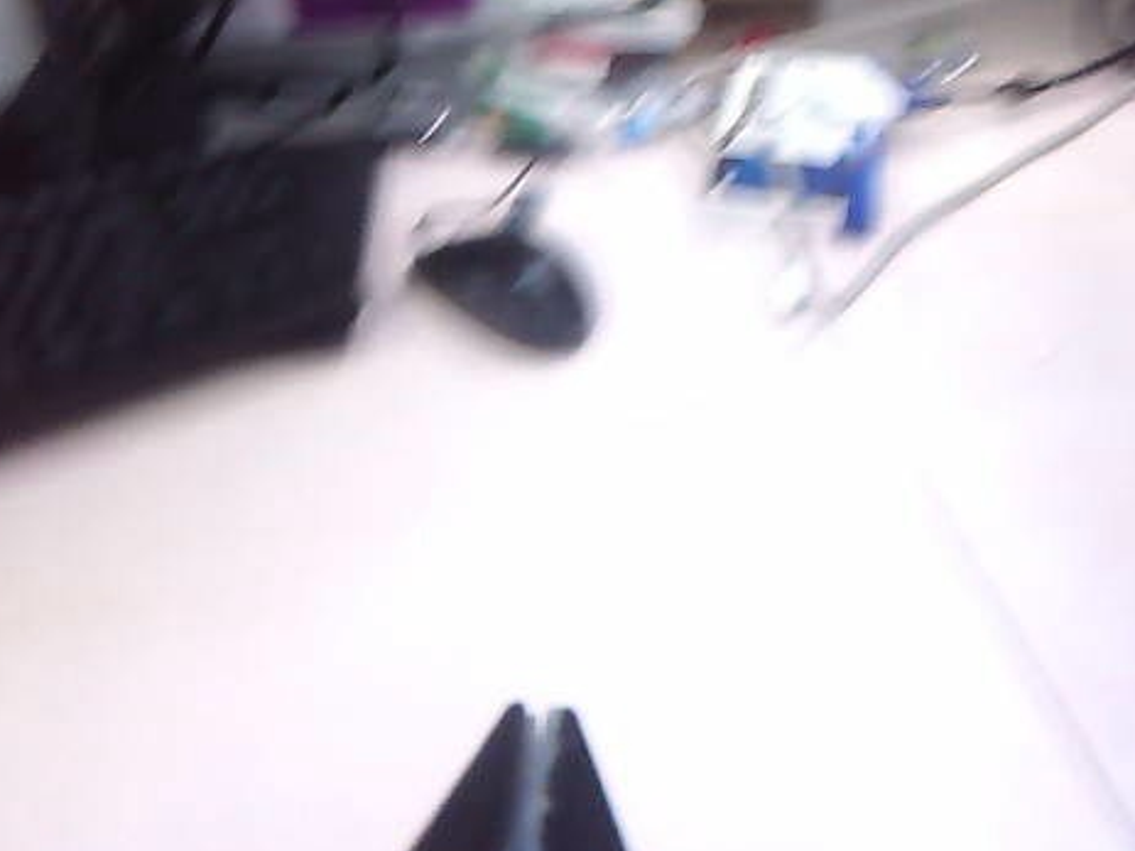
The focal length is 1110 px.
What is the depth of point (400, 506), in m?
0.464
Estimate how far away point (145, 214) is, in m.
0.550
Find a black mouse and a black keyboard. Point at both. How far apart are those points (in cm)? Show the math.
Black mouse: pixel (506, 278), depth: about 54.2 cm
Black keyboard: pixel (42, 297), depth: about 50.5 cm
Offset in the image plane: about 20.4 cm
Depth offset = 54.2 - 50.5 = 3.7 cm
Distance = sqrt(offset in the image plane^2 + depth offset^2) = sqrt(20.4^2 + 3.7^2) = 20.7 cm
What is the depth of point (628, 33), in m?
0.758
